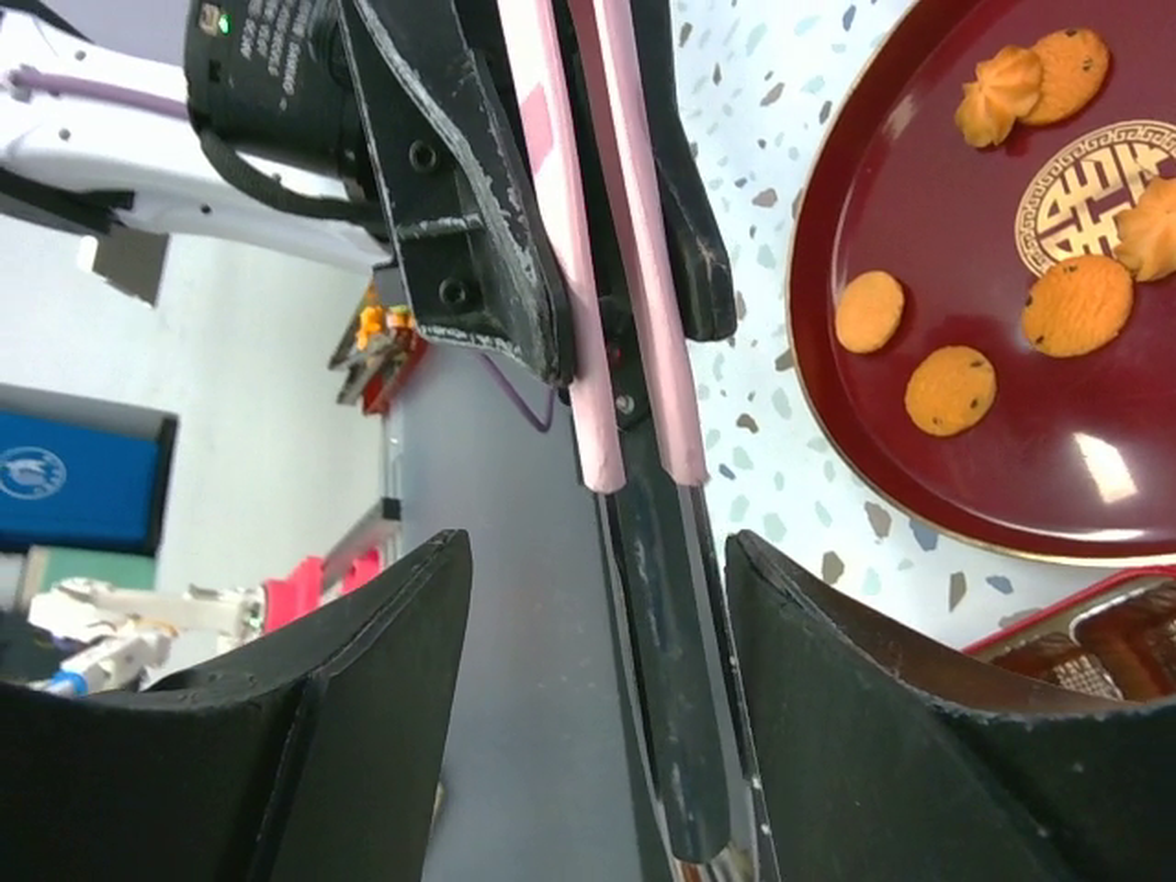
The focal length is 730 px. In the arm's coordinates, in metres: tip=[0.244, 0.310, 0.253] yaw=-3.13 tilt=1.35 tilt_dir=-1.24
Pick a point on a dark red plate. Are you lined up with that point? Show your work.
Dark red plate: pixel (1062, 476)
Going straight down, the gripper lands at: (1082, 604)
Gap right in the picture ≈ 0.003 m
Gap up in the picture ≈ 0.051 m
Picture right, in the arm's axes = (cos(yaw), sin(yaw)) = (cos(-3.13), sin(-3.13)) = (-1.000, -0.012)
Picture up, in the arm's axes = (-sin(yaw), cos(yaw)) = (0.012, -1.000)
Move = gap right · picture right + gap up · picture up = 0.003 · (-1.000, -0.012) + 0.051 · (0.012, -1.000) = (-0.002, -0.051) m
Target = tip + move = (0.244, 0.310) + (-0.002, -0.051) = (0.242, 0.259) m
Length of the move = √((-0.002)² + (-0.051)²) = 0.051 m
Lined up (within 0.02 m)? 0.051 ≥ 0.02, so no
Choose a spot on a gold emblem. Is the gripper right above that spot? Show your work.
Gold emblem: pixel (1096, 179)
Going straight down, the gripper lands at: (1082, 604)
Gap right in the picture ≈ 0.039 m
Gap up in the picture ≈ 0.174 m
Picture right, in the arm's axes = (cos(yaw), sin(yaw)) = (cos(-3.13), sin(-3.13)) = (-1.000, -0.012)
Picture up, in the arm's axes = (-sin(yaw), cos(yaw)) = (0.012, -1.000)
Move = gap right · picture right + gap up · picture up = 0.039 · (-1.000, -0.012) + 0.174 · (0.012, -1.000) = (-0.037, -0.174) m
Target = tip + move = (0.244, 0.310) + (-0.037, -0.174) = (0.207, 0.136) m
Length of the move = √((-0.037)² + (-0.174)²) = 0.178 m
Lined up (within 0.02 m)? 0.178 ≥ 0.02, so no
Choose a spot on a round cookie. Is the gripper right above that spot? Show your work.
Round cookie: pixel (952, 384)
Going straight down, the gripper lands at: (1082, 604)
Gap right in the picture ≈ -0.034 m
Gap up in the picture ≈ 0.102 m
Picture right, in the arm's axes = (cos(yaw), sin(yaw)) = (cos(-3.13), sin(-3.13)) = (-1.000, -0.012)
Picture up, in the arm's axes = (-sin(yaw), cos(yaw)) = (0.012, -1.000)
Move = gap right · picture right + gap up · picture up = -0.034 · (-1.000, -0.012) + 0.102 · (0.012, -1.000) = (0.035, -0.102) m
Target = tip + move = (0.244, 0.310) + (0.035, -0.102) = (0.279, 0.208) m
Length of the move = √(0.035² + (-0.102)²) = 0.108 m
Lined up (within 0.02 m)? 0.108 ≥ 0.02, so no
